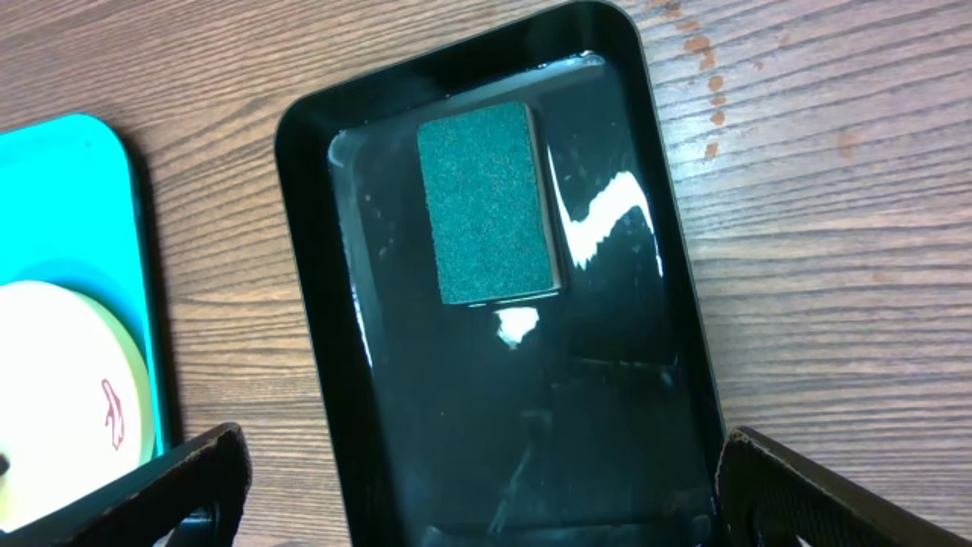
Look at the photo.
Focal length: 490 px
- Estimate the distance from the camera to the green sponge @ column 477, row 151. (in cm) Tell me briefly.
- Roughly 23.6 cm.
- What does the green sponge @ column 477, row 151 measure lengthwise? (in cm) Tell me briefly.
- Estimated 9.0 cm.
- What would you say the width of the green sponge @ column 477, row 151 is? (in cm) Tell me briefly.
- Around 5.7 cm, I'd say.
